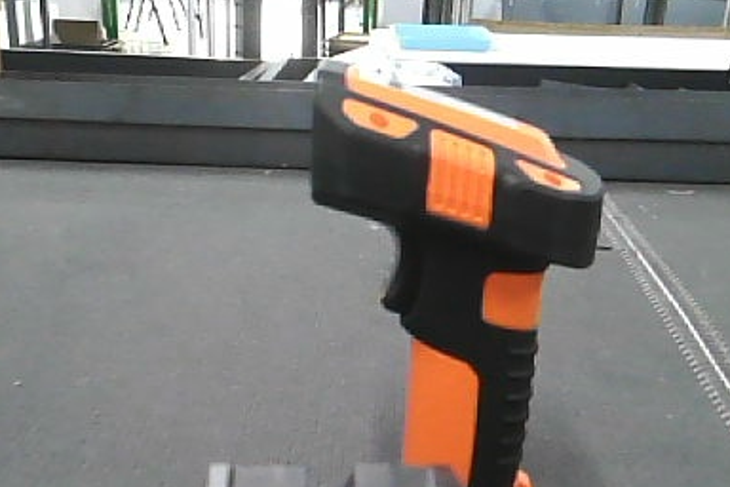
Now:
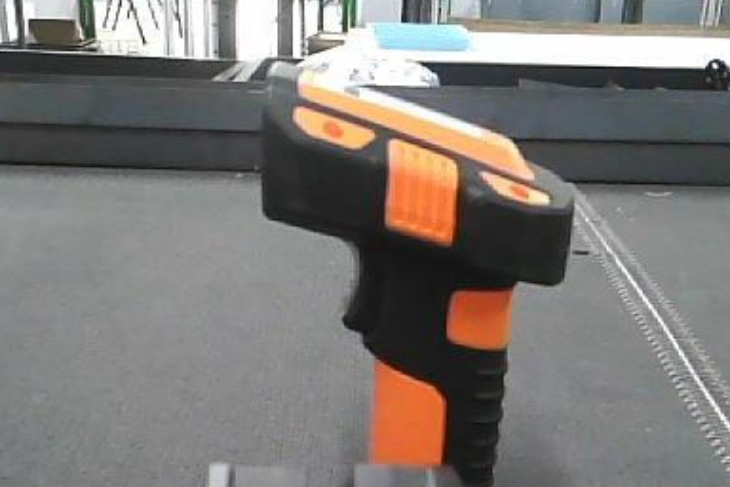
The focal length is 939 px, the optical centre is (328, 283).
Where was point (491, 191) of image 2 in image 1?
[526, 178]
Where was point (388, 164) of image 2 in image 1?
[430, 152]
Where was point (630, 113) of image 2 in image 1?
[653, 112]
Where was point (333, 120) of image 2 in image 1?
[379, 111]
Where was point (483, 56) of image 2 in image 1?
[505, 57]
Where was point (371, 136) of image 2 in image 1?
[414, 126]
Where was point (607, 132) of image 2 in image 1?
[630, 131]
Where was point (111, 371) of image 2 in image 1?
[150, 357]
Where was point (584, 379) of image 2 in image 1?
[608, 368]
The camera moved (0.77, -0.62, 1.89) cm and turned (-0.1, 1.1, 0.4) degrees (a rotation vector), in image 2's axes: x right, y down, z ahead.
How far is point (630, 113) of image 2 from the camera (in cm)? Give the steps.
Match in image 1: (653, 112)
Lens distortion: small
Without the rotation = (653, 112) rotated by (0.1, -1.1, -0.4) degrees = (632, 109)
Shift in y = 109 - 113 = -4 px, too small to triangulate
Depth ~ 86.8 cm
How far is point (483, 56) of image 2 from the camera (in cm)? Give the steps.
Match in image 1: (505, 57)
Lens distortion: small
Without the rotation = (505, 57) rotated by (0.1, -1.1, -0.4) degrees = (485, 55)
Shift in x = 485 - 483 = 2 px, too small to triangulate
Depth ~ 200.3 cm
